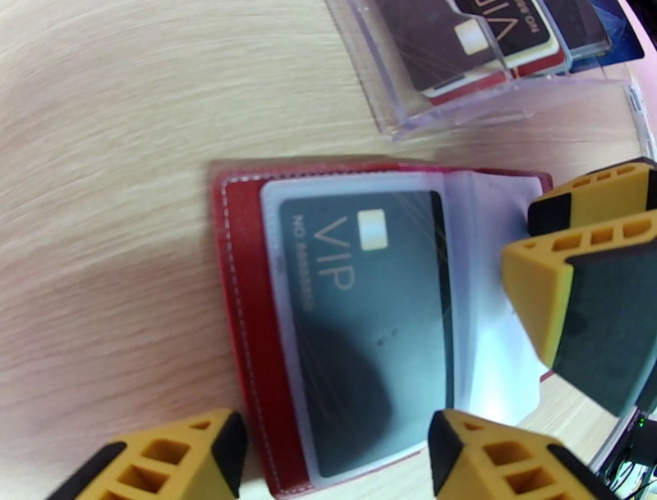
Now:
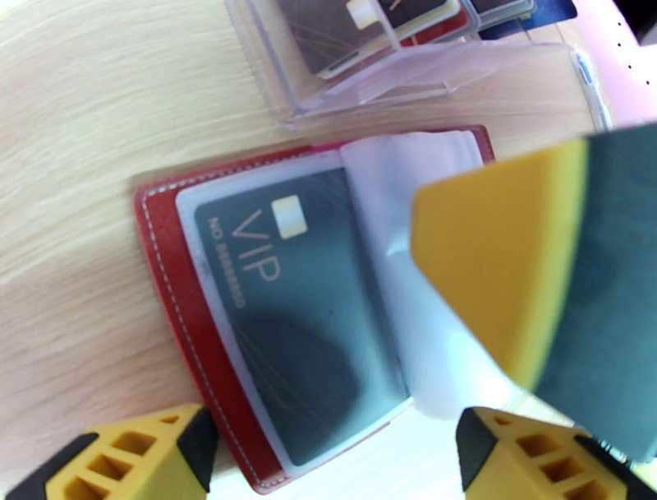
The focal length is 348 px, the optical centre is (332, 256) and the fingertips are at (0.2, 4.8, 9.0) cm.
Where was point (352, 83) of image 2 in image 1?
[459, 106]
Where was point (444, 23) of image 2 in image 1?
[545, 59]
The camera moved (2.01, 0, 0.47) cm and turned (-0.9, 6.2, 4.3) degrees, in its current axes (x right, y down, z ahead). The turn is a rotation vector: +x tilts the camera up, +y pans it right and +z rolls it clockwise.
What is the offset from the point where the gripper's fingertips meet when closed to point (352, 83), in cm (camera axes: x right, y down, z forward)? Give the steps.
In image 1: (459, 106)
Lens distortion: too large to triangulate
Depth by eye ≈ 9.6 cm
Right of the camera ≈ 0.6 cm
Down from the camera ≈ -5.3 cm
From the fingertips = (right, down, depth) - fingertips = (0.6, -5.3, 9.6) - (0.2, 4.8, 9.0) = (0.4, -10.1, 0.6) cm
Between the fingers? no
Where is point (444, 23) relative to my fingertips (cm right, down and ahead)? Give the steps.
In image 1: (545, 59)
Lens distortion: too large to triangulate
Depth by eye ≈ 7.8 cm
Right of the camera ≈ 3.2 cm
Down from the camera ≈ -6.7 cm
From the fingertips = (right, down, depth) - fingertips = (3.2, -6.7, 7.8) - (0.2, 4.8, 9.0) = (3.0, -11.5, -1.2) cm
Between the fingers? no
